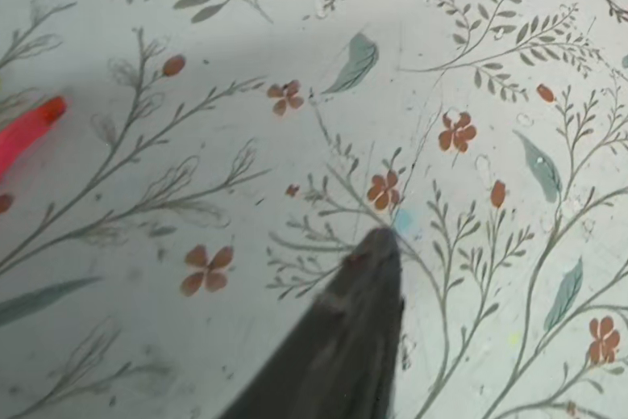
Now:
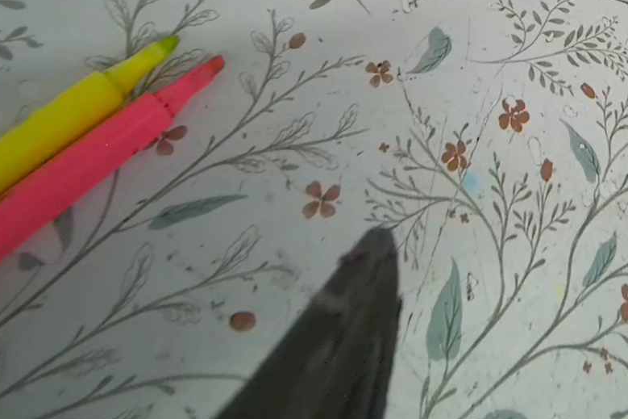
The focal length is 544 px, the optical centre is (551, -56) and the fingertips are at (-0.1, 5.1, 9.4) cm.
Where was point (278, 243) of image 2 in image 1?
[146, 335]
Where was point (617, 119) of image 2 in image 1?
[579, 123]
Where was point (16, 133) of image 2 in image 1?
out of view
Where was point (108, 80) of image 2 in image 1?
out of view
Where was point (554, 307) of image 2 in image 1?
[510, 361]
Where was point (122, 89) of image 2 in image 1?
out of view
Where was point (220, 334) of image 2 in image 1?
out of view
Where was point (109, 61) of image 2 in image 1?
out of view
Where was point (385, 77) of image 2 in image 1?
[294, 101]
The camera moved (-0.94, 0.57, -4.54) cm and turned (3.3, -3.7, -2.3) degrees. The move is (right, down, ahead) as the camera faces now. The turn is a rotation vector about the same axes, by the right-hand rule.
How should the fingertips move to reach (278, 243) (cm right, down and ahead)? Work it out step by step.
Match in image 1: (146, 335)
Lens distortion: small
Corrected for the turn = (146, 335) rotated by (-3.3, 3.7, 2.3) degrees = (167, 349)
Shift in x = 167 - 278 = -111 px
Pixels from centre = 167 - 551 = -384 px
Depth = (focal length * move right - pixels from centre * move ahead) / shift = (544 * (-0.94) - (-384) * (-4.54)) / (-111) = (-511.36 - 1743.36) / (-111) = -2254.72 / (-111) = 20.3 cm
Right of the camera ≈ -10.1 cm
Down from the camera ≈ 10.5 cm
Offset = (right, down, depth) - fingertips = (-10.1, 10.5, 20.3) - (-0.1, 5.1, 9.4) = (-10.0, 5.4, 10.9) cm
Would closing now pinch that exact spot? no
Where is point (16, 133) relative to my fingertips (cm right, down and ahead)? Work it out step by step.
Match in image 1: out of view, so can't triangulate
Depth ≈ 17.7 cm
Right of the camera ≈ -17.4 cm
Down from the camera ≈ 5.8 cm
Offset = (right, down, depth) - fingertips = (-17.4, 5.8, 17.7) - (-0.1, 5.1, 9.4) = (-17.3, 0.7, 8.3) cm
Would closing now pinch that exact spot? no
